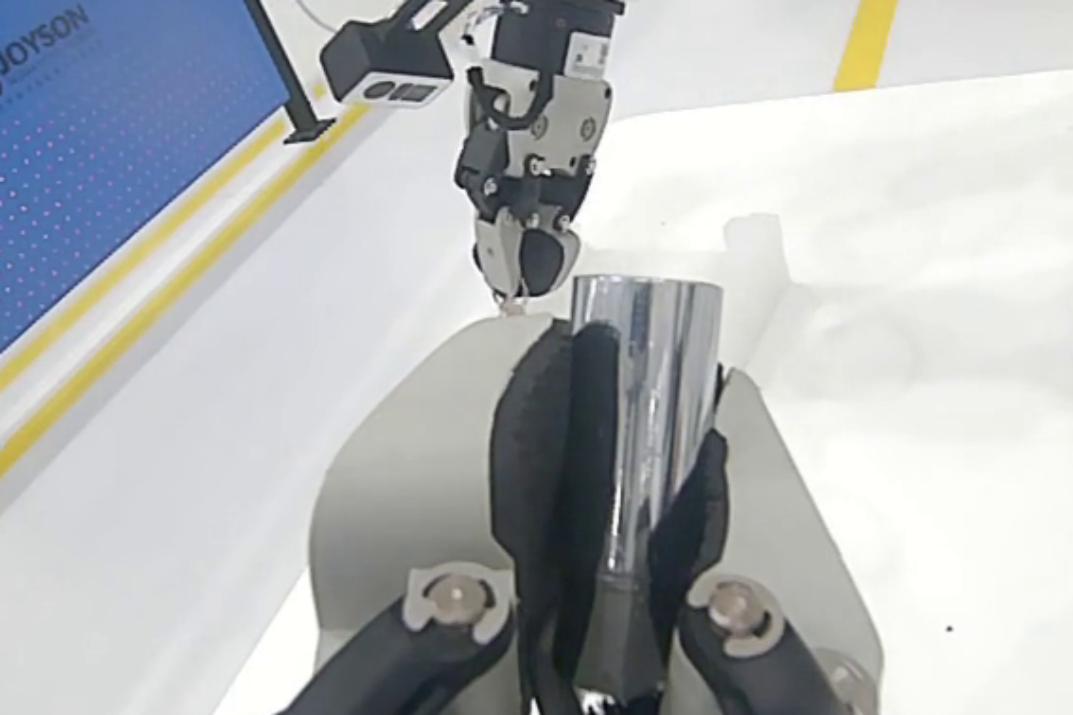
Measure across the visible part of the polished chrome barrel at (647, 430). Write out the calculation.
Physical size ≈ 5.0 cm
Endpoints: (647, 279), (647, 695)
Size in the image = 695 - 279 = 416 px
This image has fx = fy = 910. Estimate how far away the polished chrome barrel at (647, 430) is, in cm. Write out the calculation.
Distance from the camera = focal length · physical size / size in the image = 910 · 5.0 / 416 = 10.9 cm
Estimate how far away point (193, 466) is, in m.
1.712
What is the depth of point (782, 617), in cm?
9.4
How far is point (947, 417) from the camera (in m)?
0.448
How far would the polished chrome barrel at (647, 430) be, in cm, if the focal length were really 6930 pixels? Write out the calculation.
Distance from the camera = focal length · physical size / size in the image = 6930 · 5.0 / 416 = 83.3 cm
